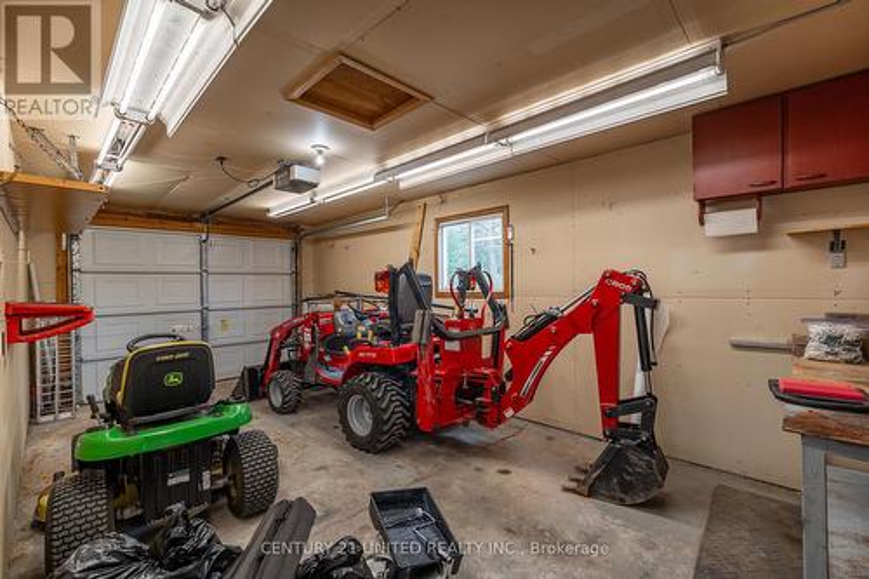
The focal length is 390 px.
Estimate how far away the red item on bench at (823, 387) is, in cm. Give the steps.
Opposite edges: (778, 383), (868, 394)
True size ~ 34.2 cm
Size in pixels = sqrt((868 - 778)**2 + (394 - 383)**2) = 91 px
Distance = focal length * true size / size in pixels = 390 * 34.2 / 91 = 146.6 cm
